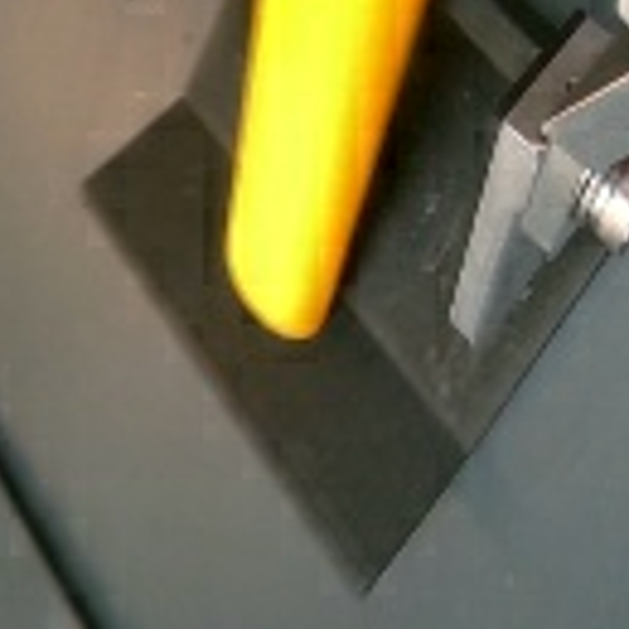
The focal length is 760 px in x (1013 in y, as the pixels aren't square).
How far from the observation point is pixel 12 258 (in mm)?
295

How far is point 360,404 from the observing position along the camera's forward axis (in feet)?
0.680

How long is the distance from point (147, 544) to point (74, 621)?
0.040 m

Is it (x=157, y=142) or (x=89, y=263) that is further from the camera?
(x=89, y=263)

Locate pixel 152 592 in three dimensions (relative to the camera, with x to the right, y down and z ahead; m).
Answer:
(-0.060, 0.076, 0.278)

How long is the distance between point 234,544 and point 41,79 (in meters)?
0.147

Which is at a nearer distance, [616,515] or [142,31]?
[616,515]

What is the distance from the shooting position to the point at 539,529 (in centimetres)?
20.6

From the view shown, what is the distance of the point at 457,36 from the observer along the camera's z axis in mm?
192

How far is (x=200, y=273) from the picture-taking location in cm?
21.5

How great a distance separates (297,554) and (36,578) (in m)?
0.114

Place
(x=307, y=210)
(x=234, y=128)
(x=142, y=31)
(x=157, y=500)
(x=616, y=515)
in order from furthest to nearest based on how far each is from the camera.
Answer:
(x=157, y=500)
(x=142, y=31)
(x=234, y=128)
(x=616, y=515)
(x=307, y=210)

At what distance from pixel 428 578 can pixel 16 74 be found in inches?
7.97

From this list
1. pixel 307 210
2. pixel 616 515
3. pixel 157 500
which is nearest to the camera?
pixel 307 210

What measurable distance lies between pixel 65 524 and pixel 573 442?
0.641ft

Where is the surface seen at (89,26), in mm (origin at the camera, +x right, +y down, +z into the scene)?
(-80, -77, 260)

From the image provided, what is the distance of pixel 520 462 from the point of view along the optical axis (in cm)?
20.6

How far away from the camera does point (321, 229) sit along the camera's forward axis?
0.174 meters

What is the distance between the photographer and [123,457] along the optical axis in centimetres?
27.7

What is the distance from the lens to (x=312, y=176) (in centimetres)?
16.1

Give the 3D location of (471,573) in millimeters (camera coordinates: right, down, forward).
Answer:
(43, 54, 217)

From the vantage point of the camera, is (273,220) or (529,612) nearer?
(273,220)

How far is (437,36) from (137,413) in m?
0.147
